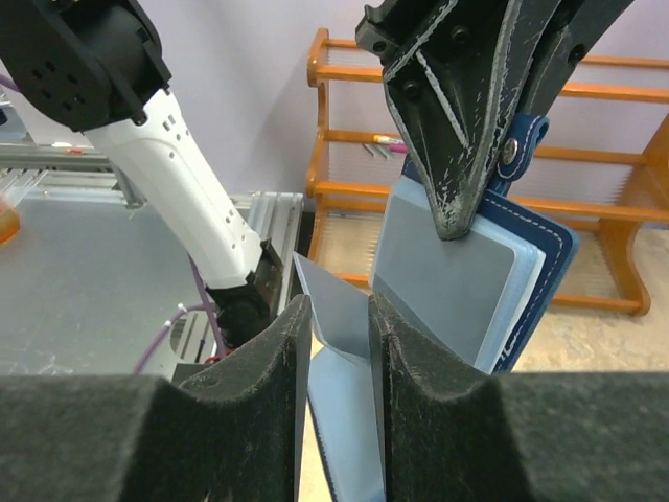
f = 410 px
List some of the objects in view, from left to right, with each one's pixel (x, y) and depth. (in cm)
1. orange object: [9, 219], 65.4 cm
2. wooden shelf: [644, 197], 58.4 cm

